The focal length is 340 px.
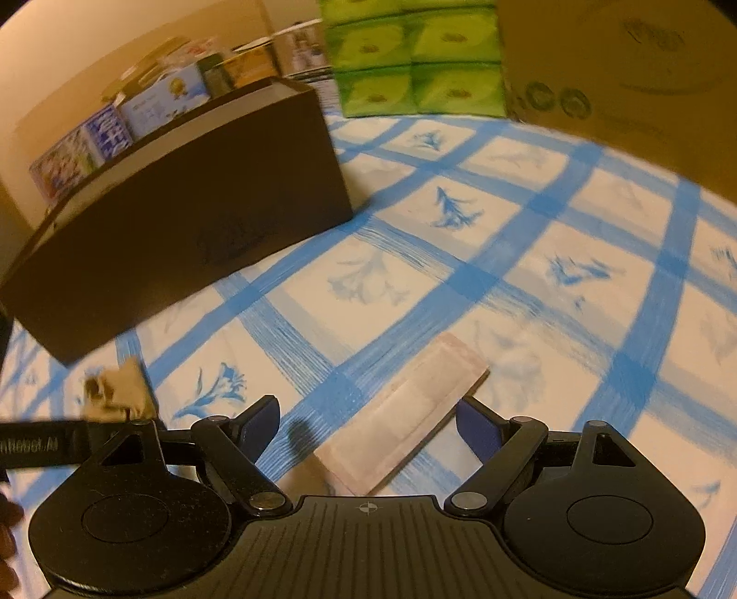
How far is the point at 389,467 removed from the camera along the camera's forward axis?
0.144 meters

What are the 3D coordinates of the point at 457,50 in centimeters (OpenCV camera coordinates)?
(11.8, -35.4, 34.3)

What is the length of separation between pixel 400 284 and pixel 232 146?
152 mm

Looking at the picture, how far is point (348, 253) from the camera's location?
10.02 inches

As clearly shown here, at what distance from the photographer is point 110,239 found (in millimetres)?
206

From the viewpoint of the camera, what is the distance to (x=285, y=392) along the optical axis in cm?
18.8

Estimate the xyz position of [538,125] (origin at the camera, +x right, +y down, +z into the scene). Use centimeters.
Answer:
(22.0, -24.9, 35.5)

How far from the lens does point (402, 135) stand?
1.271 feet

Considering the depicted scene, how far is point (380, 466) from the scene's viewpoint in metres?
0.145

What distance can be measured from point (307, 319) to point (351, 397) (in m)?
0.066

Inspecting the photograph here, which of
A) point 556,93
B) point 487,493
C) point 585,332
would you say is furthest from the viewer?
point 556,93

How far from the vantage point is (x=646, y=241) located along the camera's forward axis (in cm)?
19.4

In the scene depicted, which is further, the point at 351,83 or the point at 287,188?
the point at 351,83

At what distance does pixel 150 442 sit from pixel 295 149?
21.8 centimetres

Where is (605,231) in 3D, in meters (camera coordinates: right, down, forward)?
(0.180, -0.066, 0.210)

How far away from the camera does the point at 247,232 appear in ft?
0.838

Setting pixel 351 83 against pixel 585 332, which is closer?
pixel 585 332

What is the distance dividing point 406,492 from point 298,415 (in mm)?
71

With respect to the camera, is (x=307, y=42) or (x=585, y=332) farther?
(x=307, y=42)

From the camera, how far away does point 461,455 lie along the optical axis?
14.4 cm

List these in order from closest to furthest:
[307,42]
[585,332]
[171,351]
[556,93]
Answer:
[585,332]
[171,351]
[556,93]
[307,42]

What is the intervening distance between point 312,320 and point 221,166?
12.9 centimetres

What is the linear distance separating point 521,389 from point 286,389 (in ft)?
0.417
